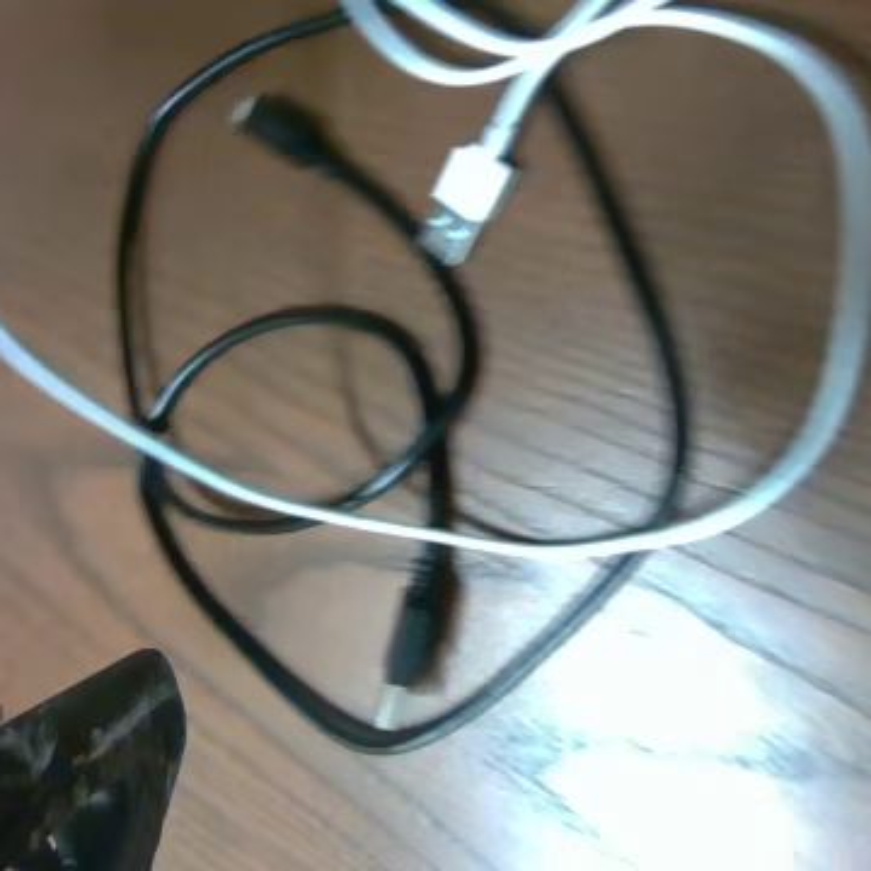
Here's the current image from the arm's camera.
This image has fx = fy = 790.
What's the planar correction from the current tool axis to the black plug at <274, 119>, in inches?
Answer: left: 3.0 in; up: 2.4 in
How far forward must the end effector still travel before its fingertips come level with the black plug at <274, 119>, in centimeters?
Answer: ~15.0 cm
